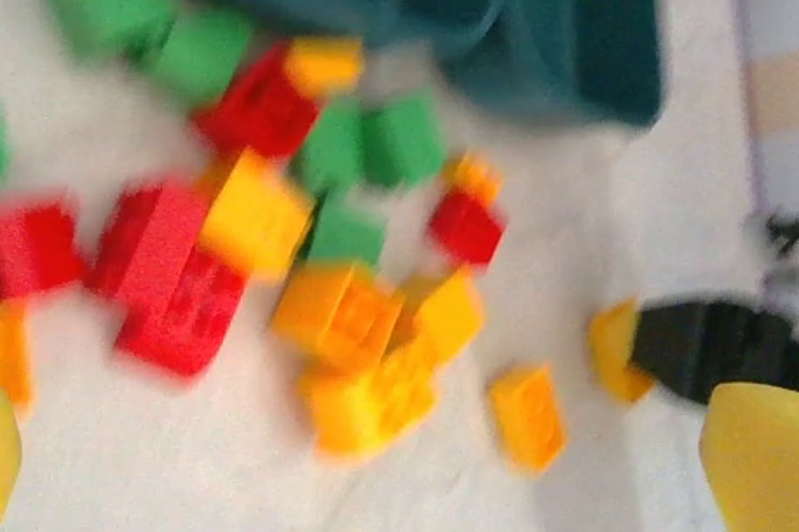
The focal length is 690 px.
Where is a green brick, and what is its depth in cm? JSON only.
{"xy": [403, 143], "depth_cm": 31.8}
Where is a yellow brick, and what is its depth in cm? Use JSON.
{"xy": [255, 224], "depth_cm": 25.9}
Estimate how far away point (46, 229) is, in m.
0.215
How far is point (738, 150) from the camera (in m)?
0.667
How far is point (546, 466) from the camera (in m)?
0.404
